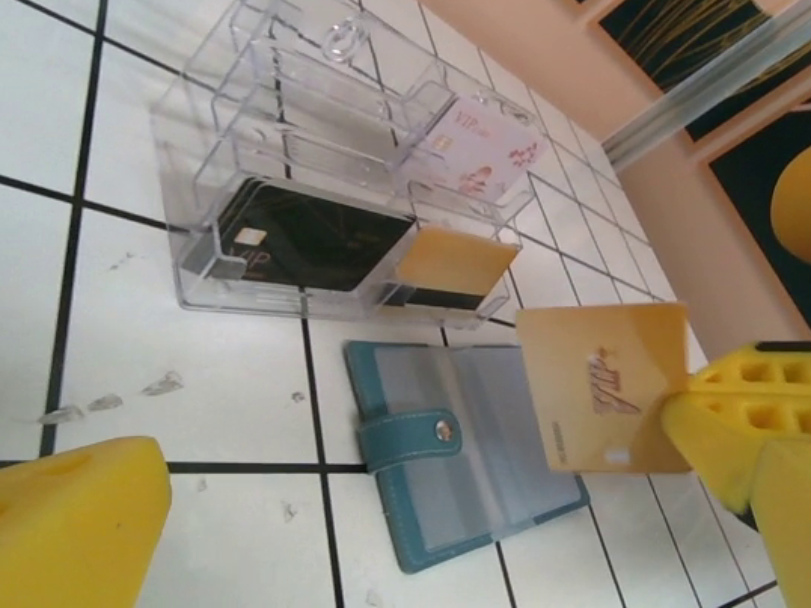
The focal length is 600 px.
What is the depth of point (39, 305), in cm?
19.5
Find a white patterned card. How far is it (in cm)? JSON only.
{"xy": [478, 148], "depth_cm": 33.0}
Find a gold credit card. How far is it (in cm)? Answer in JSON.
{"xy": [599, 389], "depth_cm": 21.2}
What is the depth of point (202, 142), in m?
0.29
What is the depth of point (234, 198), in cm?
22.3
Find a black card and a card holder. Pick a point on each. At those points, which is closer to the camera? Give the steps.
Black card: at (297, 239), depth ≈ 25.4 cm
Card holder: at (463, 465), depth ≈ 29.0 cm
Comparison: 25.4 < 29.0
Answer: black card
